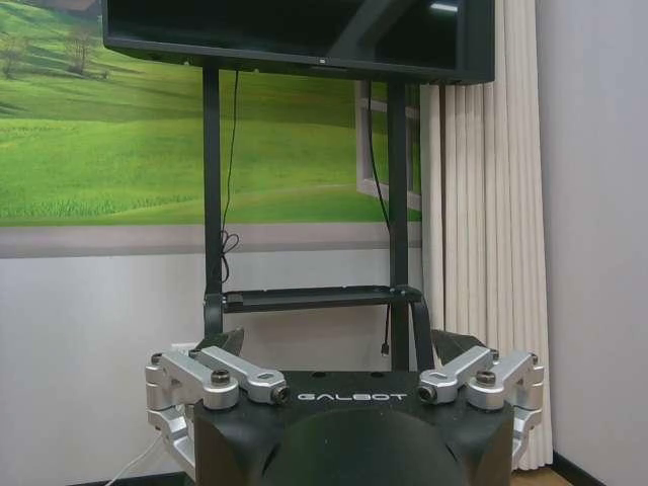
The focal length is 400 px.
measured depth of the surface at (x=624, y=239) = 99 cm
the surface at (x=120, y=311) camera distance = 111 cm
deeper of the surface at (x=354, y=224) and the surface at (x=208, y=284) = the surface at (x=354, y=224)
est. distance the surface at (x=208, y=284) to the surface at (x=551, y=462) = 116 cm
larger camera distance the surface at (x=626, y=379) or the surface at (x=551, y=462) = the surface at (x=551, y=462)
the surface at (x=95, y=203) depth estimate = 109 cm
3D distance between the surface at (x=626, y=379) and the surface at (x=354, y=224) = 82 cm
